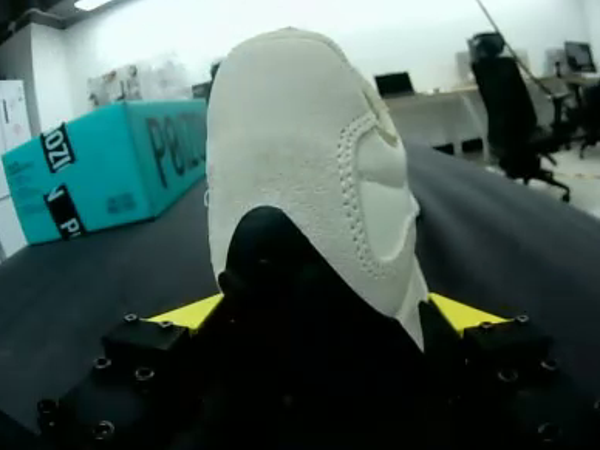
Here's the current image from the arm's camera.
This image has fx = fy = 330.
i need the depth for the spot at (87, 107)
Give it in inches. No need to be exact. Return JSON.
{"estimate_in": 119}
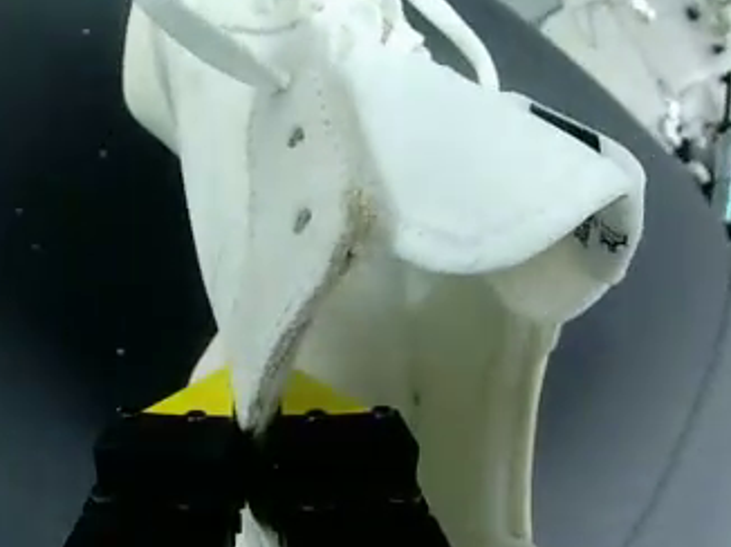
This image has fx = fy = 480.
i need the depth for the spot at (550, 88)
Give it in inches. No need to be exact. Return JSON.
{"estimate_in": 10}
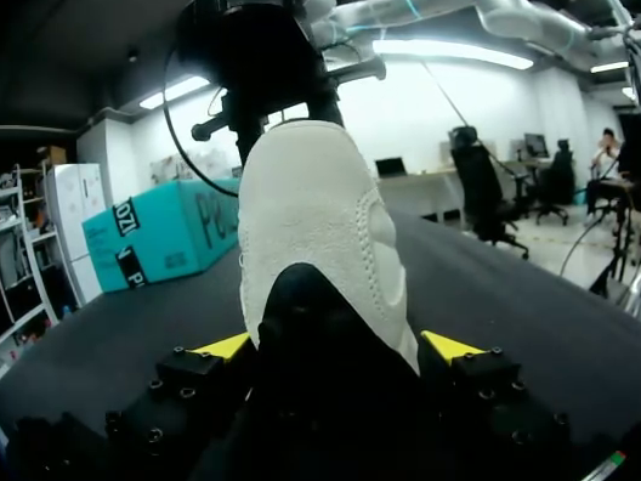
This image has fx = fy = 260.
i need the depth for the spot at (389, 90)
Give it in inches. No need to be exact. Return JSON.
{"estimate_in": 114}
